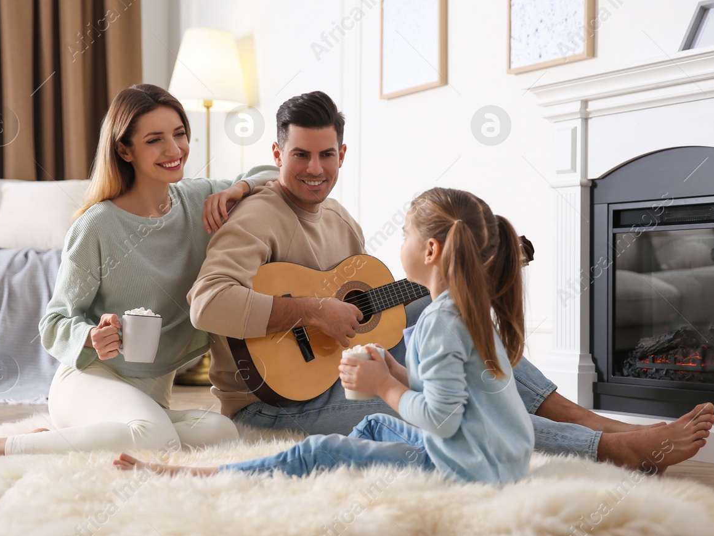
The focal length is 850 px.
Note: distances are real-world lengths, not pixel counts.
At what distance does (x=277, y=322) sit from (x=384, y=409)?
30cm

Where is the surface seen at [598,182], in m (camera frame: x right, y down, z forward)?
(0.69, -0.24, 2.41)

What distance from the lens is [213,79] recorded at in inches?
157

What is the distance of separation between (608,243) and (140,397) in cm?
133

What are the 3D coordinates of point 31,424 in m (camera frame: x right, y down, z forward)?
(-0.79, 0.38, 2.09)

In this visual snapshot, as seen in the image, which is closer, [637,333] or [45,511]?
[45,511]

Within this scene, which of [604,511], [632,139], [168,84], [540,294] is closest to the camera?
[604,511]

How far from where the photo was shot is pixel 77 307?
6.04 feet

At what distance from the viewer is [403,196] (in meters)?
3.39

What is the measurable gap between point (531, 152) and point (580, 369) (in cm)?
79

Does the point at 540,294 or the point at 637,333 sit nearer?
the point at 637,333

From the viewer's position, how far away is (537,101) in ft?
8.69

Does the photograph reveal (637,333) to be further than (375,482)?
Yes

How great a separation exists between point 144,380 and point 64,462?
37cm

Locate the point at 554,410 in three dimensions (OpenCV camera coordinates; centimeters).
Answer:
(42, 30, 180)

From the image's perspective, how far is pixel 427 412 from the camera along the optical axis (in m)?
1.29

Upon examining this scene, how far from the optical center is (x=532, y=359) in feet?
9.43

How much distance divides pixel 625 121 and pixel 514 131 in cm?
58

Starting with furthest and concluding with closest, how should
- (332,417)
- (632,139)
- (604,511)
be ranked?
(632,139) > (332,417) > (604,511)

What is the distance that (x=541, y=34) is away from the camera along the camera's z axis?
2748 mm

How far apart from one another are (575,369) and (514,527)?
128cm

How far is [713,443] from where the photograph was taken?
203 centimetres

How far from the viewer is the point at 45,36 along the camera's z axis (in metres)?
4.25
